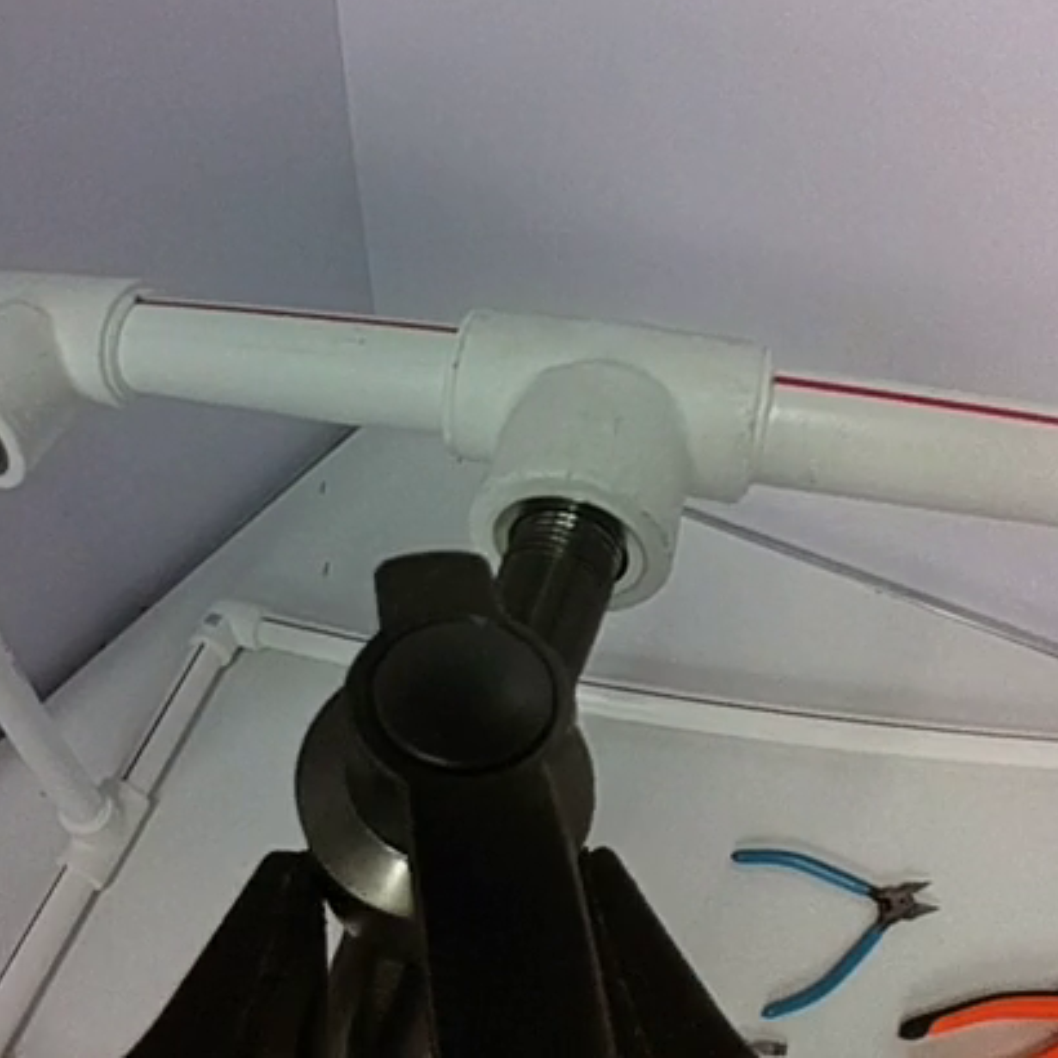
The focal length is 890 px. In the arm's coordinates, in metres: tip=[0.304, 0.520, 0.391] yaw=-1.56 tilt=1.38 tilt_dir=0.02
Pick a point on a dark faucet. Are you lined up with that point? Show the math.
Dark faucet: pixel (483, 723)
Spot straight below the gripper: (446, 892)
Offset right in the picture ≈ 0.006 m
Offset up in the picture ≈ 0.004 m
Picture right, in the arm's axes = (cos(yaw), sin(yaw)) = (cos(-1.56), sin(-1.56)) = (0.011, -1.000)
Picture up, in the arm's axes = (-sin(yaw), cos(yaw)) = (1.000, 0.011)
Move = offset right × picture right + offset up × picture up = 0.006 × (0.011, -1.000) + 0.004 × (1.000, 0.011) = (0.004, -0.006) m
Goal = tip + move = (0.304, 0.520) + (0.004, -0.006) = (0.308, 0.514) m
Length of the move = √(0.004² + (-0.006)²) = 0.007 m
Lined up (within 0.02 m)? 0.007 < 0.02, so yes
